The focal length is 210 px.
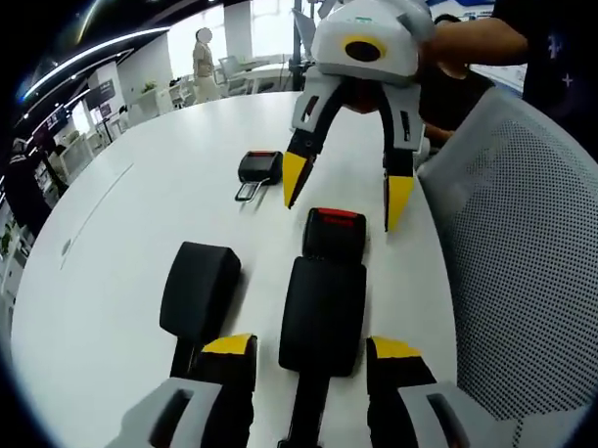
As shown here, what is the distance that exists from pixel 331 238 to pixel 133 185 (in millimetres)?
367

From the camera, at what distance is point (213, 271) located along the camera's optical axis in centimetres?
13.9

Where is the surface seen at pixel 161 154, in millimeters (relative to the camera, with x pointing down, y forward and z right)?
(-155, 356, -298)

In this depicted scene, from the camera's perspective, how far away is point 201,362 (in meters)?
0.070

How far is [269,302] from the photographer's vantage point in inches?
6.05

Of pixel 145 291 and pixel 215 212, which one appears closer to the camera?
pixel 145 291

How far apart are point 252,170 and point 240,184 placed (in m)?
0.031

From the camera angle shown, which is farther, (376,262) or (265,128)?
(265,128)

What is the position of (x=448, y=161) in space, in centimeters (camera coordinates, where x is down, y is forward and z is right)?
(-8.3, 20.4, 18.8)

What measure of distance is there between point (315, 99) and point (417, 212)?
165 millimetres

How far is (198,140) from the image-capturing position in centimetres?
36.9

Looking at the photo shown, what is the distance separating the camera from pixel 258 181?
0.234 meters

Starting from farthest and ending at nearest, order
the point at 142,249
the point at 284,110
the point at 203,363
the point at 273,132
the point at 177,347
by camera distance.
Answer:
the point at 284,110, the point at 273,132, the point at 142,249, the point at 177,347, the point at 203,363

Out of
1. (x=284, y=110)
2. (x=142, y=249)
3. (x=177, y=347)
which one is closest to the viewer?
(x=177, y=347)

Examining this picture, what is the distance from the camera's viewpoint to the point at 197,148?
34.3 centimetres

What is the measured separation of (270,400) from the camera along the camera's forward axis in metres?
0.103

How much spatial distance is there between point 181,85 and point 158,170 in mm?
4446

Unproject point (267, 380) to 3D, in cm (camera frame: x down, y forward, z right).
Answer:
(10.9, 11.3, -2.3)

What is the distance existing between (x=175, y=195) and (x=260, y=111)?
326 mm

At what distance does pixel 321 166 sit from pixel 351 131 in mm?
142

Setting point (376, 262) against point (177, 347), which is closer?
point (177, 347)

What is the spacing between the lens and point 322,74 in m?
0.140

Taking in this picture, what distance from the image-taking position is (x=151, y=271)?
0.568 ft
